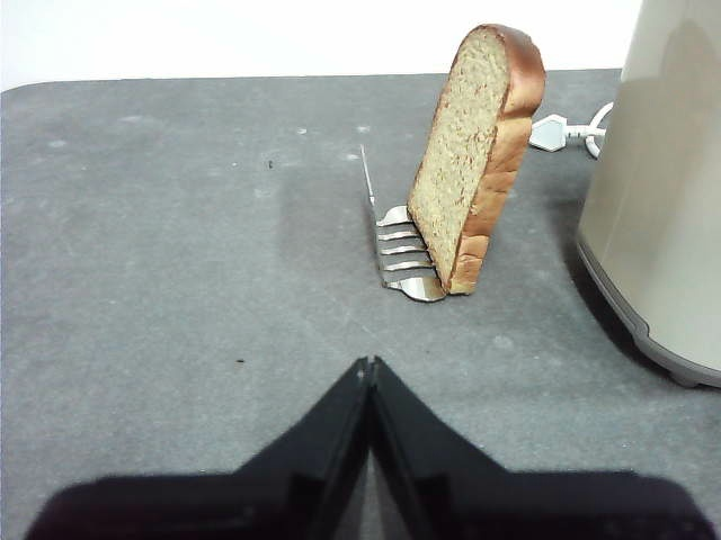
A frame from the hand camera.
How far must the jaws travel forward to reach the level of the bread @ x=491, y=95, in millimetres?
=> 171
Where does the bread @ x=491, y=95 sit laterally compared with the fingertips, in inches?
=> 2.5 right
